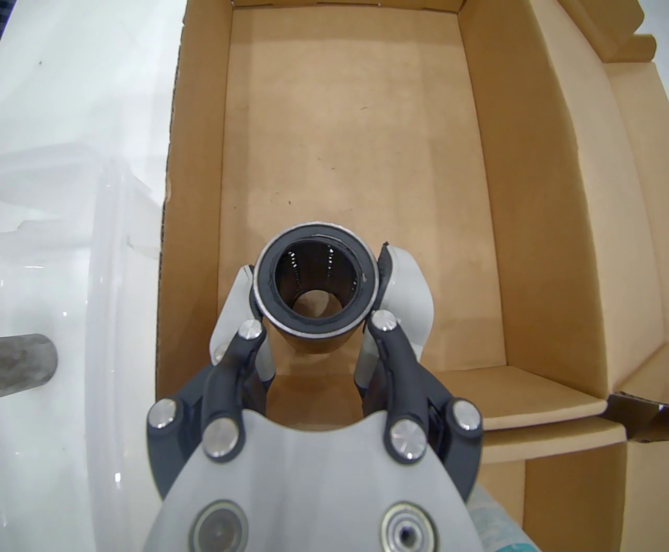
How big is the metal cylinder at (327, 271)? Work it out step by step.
True size ≈ 5.1 cm
Endpoints: (272, 324), (361, 240)
Size in the image = √((361 - 272)² + (324 - 240)²) = 122 px
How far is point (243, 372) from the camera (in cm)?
7.6
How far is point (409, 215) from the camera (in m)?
0.182
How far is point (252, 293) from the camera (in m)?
0.105
